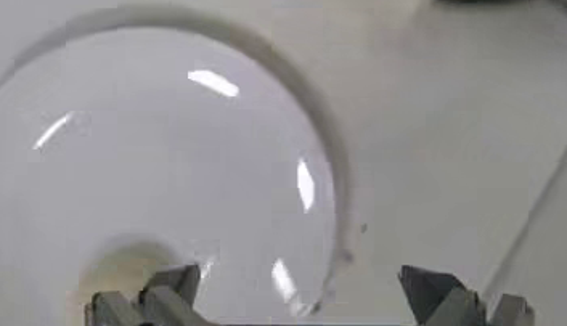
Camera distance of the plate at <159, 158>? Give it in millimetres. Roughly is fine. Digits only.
446

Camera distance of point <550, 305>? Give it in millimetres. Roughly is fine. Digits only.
496

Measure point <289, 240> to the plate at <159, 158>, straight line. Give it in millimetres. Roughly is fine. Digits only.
136

